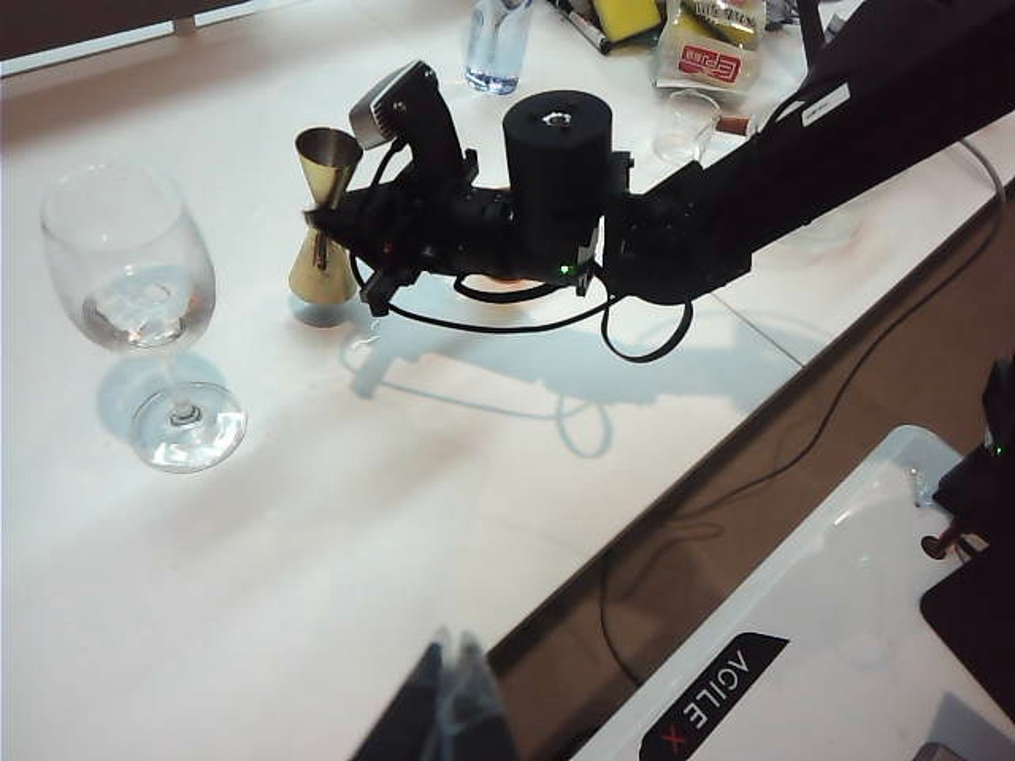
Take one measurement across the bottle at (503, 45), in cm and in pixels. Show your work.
True size ≈ 6.0 cm
Opposite edges: (468, 40), (523, 48)
Size in pixels = √((523 − 468)² + (48 − 40)²) = 56 px
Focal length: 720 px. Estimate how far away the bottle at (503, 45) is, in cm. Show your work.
Distance from the camera = focal length × true size ÷ size in pixels = 720 × 6.0 ÷ 56 = 77.1 cm
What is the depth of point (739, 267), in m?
0.41
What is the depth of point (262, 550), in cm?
47.4
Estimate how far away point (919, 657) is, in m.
0.51
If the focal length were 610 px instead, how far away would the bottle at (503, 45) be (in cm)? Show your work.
Distance from the camera = focal length × true size ÷ size in pixels = 610 × 6.0 ÷ 56 = 65.4 cm
